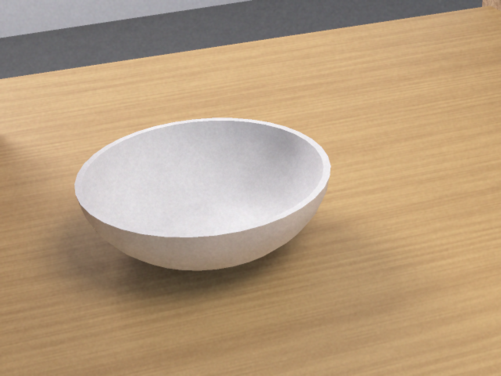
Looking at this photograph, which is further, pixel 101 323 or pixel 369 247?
pixel 369 247

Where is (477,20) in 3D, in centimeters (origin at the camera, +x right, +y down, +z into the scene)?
(16.7, -12.3, 63.8)

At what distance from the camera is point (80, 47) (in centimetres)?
345.4

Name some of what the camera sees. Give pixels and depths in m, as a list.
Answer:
- bowl [203, 191]: 0.418 m

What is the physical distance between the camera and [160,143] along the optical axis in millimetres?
420

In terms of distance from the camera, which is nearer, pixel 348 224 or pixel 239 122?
pixel 348 224

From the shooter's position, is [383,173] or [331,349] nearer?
[331,349]

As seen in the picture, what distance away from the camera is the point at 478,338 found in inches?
12.52

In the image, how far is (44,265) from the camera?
0.378 m

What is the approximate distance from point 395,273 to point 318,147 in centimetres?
6.9

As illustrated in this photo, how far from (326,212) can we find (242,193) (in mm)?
42

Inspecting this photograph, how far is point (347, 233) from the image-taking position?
387 millimetres

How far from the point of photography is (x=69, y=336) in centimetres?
33.3

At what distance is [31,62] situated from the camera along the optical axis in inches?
131.12

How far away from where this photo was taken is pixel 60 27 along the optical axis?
12.078 ft

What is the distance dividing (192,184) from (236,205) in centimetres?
2.7

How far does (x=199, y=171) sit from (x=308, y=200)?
0.090 metres

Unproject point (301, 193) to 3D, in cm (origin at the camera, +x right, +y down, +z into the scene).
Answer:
(2.3, 0.3, 39.2)
